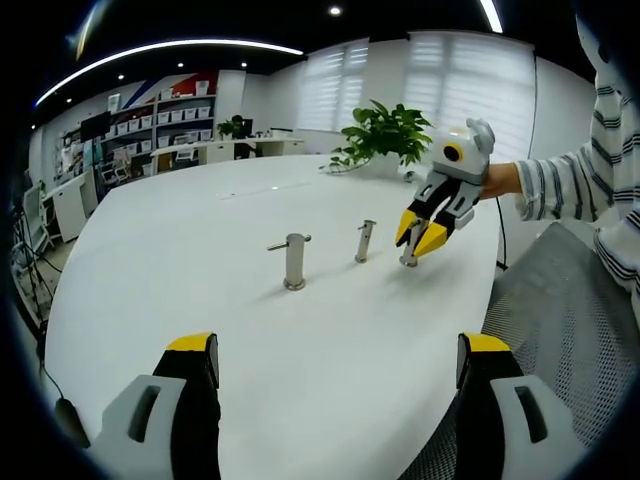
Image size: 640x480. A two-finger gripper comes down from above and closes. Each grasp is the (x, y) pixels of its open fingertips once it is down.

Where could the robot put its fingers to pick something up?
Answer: [[254, 262], [321, 259]]

